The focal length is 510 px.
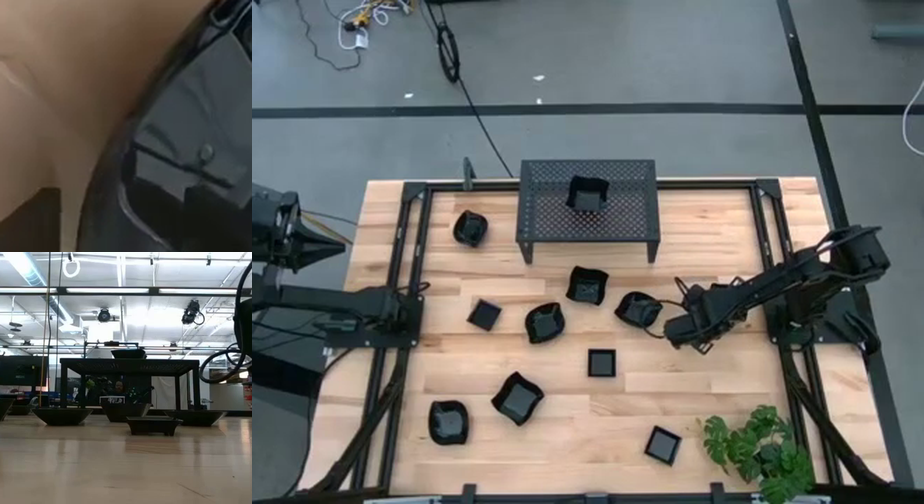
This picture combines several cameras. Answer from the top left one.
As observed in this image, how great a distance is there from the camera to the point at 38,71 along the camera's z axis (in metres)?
0.100

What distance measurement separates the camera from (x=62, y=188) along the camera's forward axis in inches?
4.41

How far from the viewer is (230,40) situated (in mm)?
93

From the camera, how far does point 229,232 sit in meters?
0.085

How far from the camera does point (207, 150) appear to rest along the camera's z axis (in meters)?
0.099

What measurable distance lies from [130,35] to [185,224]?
0.135 feet

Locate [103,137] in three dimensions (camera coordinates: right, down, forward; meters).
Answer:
(-0.005, 0.003, 0.113)

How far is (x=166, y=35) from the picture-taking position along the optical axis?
0.114 m

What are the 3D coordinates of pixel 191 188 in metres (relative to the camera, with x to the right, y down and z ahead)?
(0.012, 0.012, 0.099)

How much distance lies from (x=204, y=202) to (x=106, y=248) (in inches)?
0.81

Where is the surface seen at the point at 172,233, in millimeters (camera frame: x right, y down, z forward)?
(9, 21, 101)

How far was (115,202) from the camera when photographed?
0.095m

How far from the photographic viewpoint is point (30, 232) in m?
0.079

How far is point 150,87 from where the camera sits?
0.305 feet

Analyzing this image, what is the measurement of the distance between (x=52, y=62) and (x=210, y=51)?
0.031 m

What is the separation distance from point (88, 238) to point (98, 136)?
0.025m
